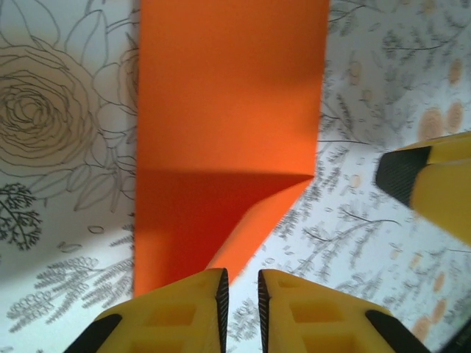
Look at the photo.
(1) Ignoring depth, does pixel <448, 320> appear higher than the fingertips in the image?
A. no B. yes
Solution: A. no
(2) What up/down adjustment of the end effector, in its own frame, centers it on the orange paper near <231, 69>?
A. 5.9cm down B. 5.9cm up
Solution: B. 5.9cm up
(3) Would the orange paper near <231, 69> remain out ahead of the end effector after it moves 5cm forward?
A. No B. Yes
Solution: B. Yes
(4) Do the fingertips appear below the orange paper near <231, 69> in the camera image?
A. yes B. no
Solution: A. yes
